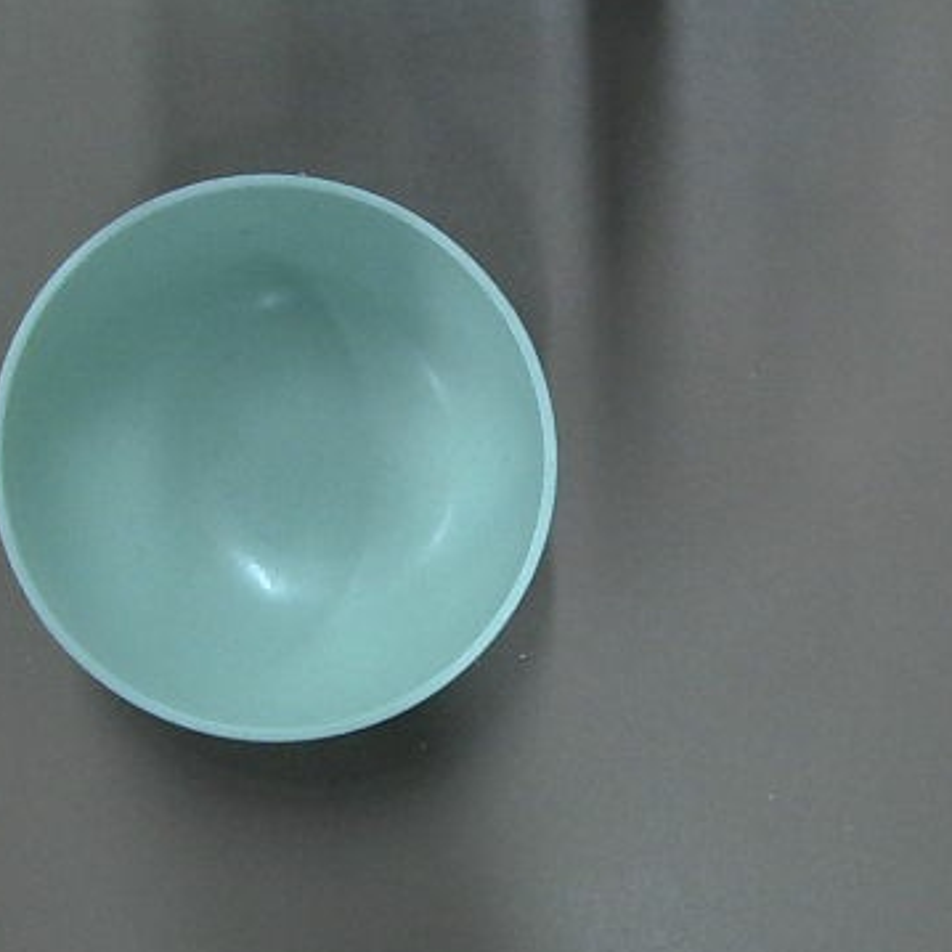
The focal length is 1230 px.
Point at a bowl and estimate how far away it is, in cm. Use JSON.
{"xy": [271, 446], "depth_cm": 34.7}
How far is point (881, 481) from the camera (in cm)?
35.3
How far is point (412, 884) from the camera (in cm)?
35.4
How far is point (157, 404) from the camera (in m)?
0.338
